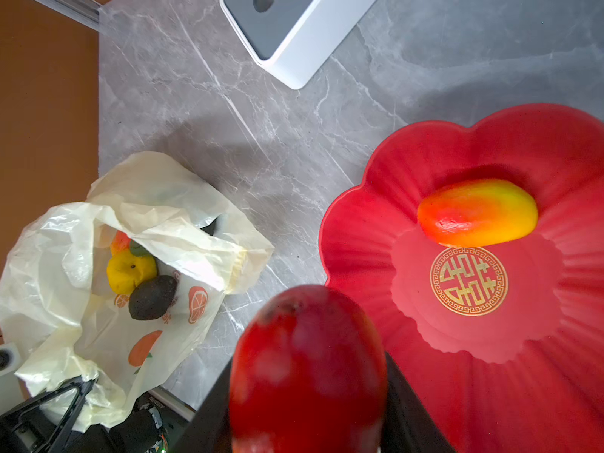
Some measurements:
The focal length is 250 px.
<question>Which is the more faraway one, the red flower-shaped dish located at (x=599, y=321) or the dark avocado located at (x=151, y=298)?</question>
<answer>dark avocado</answer>
<question>Camera-to-red mango located at (x=308, y=368) range (centimeters)?</question>
<answer>6.3</answer>
<question>Is it the case that point (x=269, y=306) lies farther from the camera than point (x=191, y=315)? Yes or no?</question>
<answer>No.</answer>
<question>Order point (x=241, y=131) and the yellow pear-like fruit located at (x=132, y=270) by distance to the camera: which is closest?</question>
<answer>point (x=241, y=131)</answer>
<question>Of point (x=139, y=420) and point (x=398, y=98), which is a longer way from the camera?</question>
<answer>point (x=139, y=420)</answer>
<question>Tell me if point (x=376, y=97) is beyond 60 centimeters from the camera. Yes or no?</question>
<answer>No.</answer>
